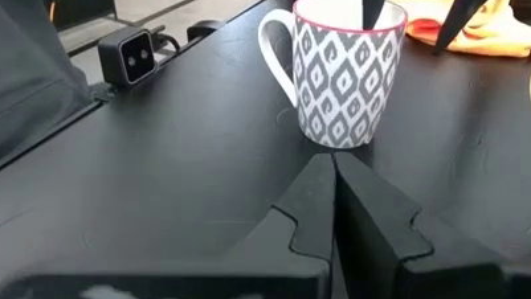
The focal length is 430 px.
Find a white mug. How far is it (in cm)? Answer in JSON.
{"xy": [344, 54], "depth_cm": 29.3}
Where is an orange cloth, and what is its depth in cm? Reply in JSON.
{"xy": [494, 35], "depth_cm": 52.5}
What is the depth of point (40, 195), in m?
0.290
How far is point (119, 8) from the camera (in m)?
2.975
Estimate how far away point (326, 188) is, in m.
0.082
